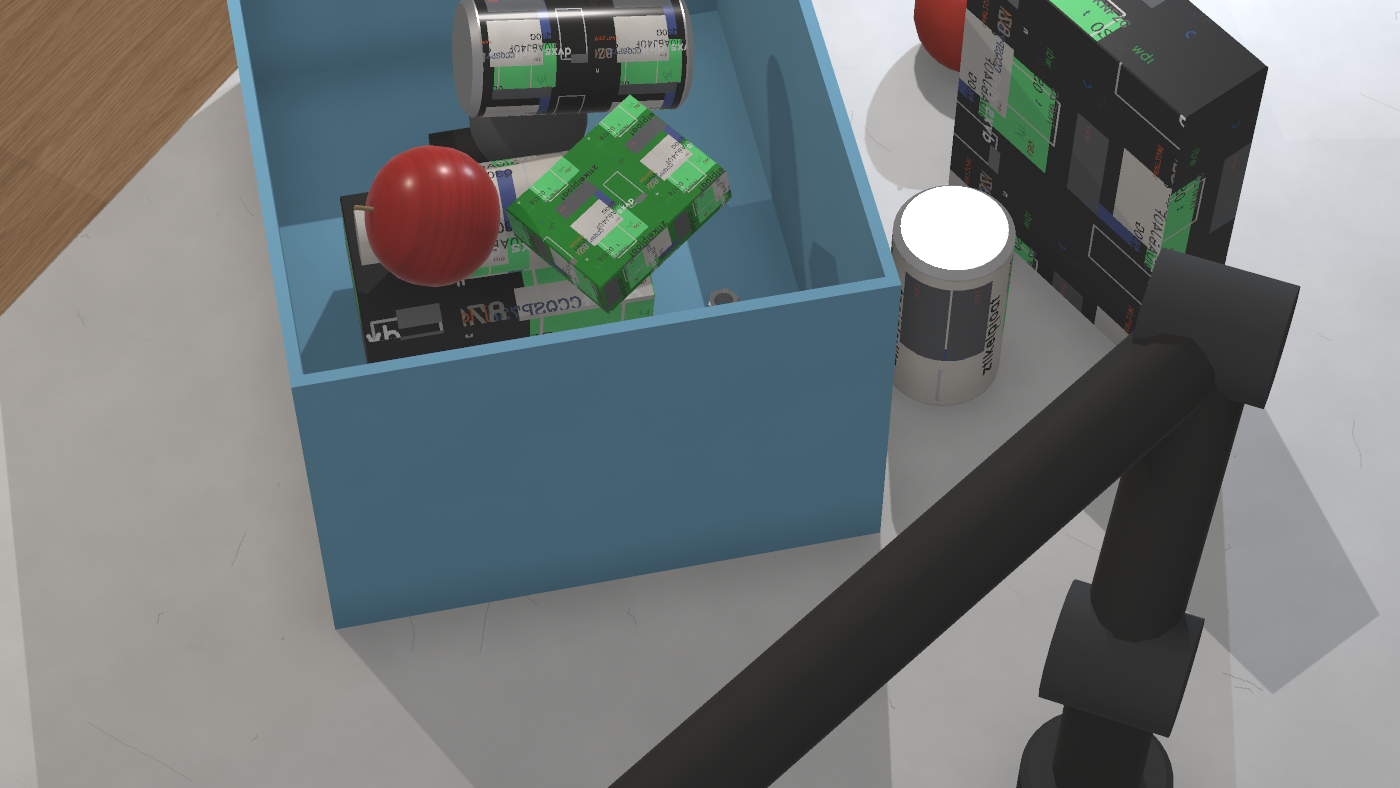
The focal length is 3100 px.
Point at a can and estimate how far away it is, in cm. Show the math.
Position in the image: (570, 55)
Endpoints: (453, 59), (693, 59)
Size in pixels = 693 − 453 = 240 px
True size ≈ 13.0 cm
Distance = focal length × true size / size in pixels = 3100 × 13.0 / 240 = 167.9 cm
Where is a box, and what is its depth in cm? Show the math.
Position in the image: (619, 203)
Endpoints: (552, 266), (686, 139)
Size in pixels = √((686 − 552)² + (266 − 139)²) = 185 px
True size ≈ 9.8 cm
Distance = focal length × true size / size in pixels = 3100 × 9.8 / 185 = 164.2 cm
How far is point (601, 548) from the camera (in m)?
1.648
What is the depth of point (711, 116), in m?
1.865
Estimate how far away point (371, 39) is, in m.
1.872
